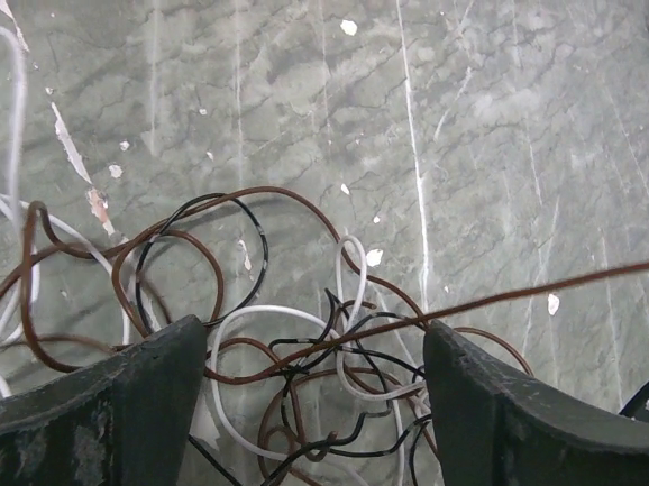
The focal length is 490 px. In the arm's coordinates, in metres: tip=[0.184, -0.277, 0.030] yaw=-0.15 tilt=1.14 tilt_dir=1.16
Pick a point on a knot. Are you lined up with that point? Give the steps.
Knot: pixel (304, 357)
Spot straight below the gripper: (281, 332)
Gap right in the picture ≈ 0.009 m
Gap up in the picture ≈ -0.009 m
Picture right, in the arm's axes = (cos(yaw), sin(yaw)) = (cos(-0.15), sin(-0.15)) = (0.989, -0.149)
Picture up, in the arm's axes = (-sin(yaw), cos(yaw)) = (0.149, 0.989)
Move = gap right × picture right + gap up × picture up = 0.009 × (0.989, -0.149) + (-0.009) × (0.149, 0.989) = (0.008, -0.010) m
Target = tip + move = (0.184, -0.277) + (0.008, -0.010) = (0.192, -0.287) m
Distance to move = √(0.008² + (-0.010)²) = 0.013 m
Lined up (within 0.02 m)? 0.013 < 0.02, so yes
